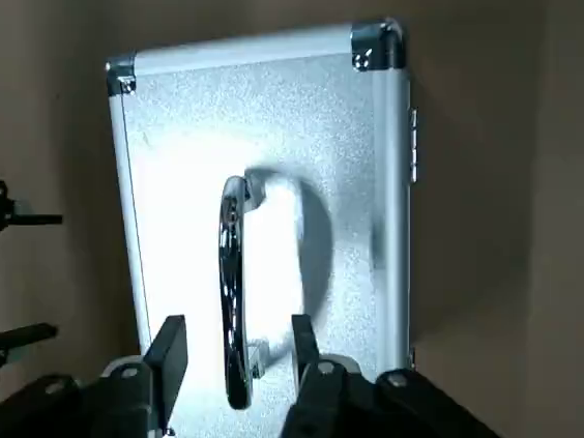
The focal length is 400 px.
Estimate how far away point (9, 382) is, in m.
0.543
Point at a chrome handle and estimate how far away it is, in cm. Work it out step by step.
Position in the image: (238, 200)
Endpoints: (232, 407), (238, 176)
Size in pixels = √((238 - 232)² + (407 - 176)²) = 231 px
Physical size ≈ 9.9 cm
Depth = focal length · physical size / size in pixels = 400 · 9.9 / 231 = 17.1 cm
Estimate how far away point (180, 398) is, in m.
0.241
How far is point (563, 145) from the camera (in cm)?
28.7
